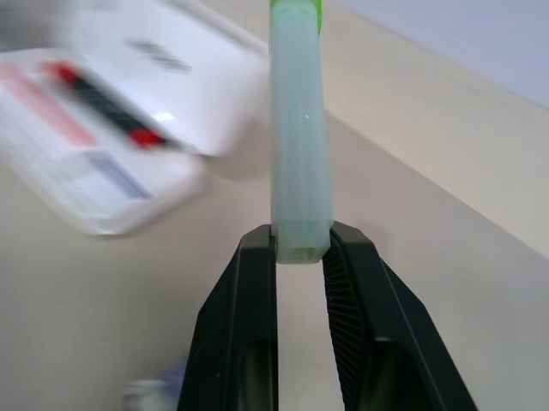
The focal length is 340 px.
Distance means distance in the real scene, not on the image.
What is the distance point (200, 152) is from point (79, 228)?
3.81 inches

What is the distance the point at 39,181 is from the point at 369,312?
0.733 feet

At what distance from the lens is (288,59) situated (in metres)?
0.101

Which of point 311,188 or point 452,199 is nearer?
point 311,188

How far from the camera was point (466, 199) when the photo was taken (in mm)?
321

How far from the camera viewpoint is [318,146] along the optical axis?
95 millimetres

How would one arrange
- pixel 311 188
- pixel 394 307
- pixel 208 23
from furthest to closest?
1. pixel 208 23
2. pixel 311 188
3. pixel 394 307

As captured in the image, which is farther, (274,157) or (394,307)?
(274,157)

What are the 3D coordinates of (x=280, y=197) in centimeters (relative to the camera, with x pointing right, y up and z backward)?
(0.3, 0.2, -9.0)

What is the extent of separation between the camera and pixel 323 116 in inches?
3.92

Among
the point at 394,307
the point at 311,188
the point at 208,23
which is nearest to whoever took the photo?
the point at 394,307

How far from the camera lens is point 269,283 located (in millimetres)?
66

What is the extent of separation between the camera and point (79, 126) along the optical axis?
9.89 inches

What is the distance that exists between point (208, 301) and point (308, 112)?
5.9cm

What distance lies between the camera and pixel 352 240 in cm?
7.9

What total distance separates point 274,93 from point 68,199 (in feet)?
0.549

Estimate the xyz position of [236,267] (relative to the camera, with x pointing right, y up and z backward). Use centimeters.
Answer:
(-0.7, -1.3, -7.2)

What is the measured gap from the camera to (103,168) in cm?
23.0

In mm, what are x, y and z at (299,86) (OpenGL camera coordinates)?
(9, 35, -99)

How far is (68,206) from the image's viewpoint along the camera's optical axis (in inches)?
8.00

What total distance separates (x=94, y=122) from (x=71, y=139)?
2.5 centimetres

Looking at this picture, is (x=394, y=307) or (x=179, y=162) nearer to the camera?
(x=394, y=307)
